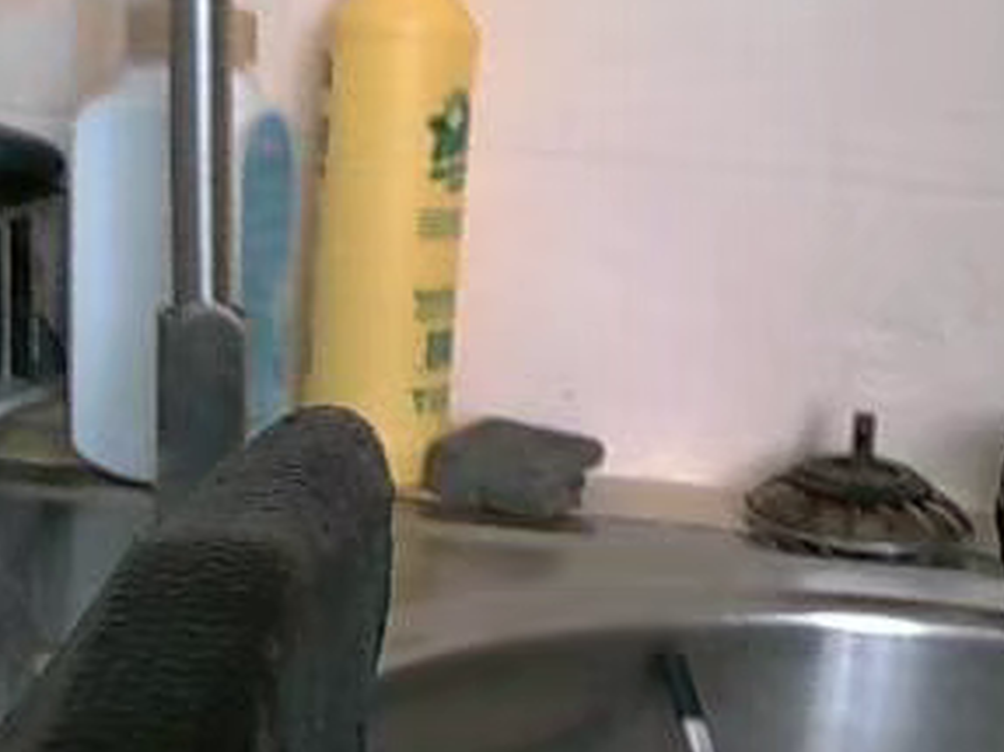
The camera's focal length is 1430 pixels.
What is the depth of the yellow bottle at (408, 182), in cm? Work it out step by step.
True size ≈ 4.6 cm
Edges: (320, 168), (461, 191)
Size in the image = √((461 - 320)² + (191 - 168)²) = 143 px
Depth = focal length × true size / size in the image = 1430 × 4.6 / 143 = 46.0 cm
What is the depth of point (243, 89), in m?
0.439
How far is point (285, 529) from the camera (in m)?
0.076
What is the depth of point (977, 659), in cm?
41.1
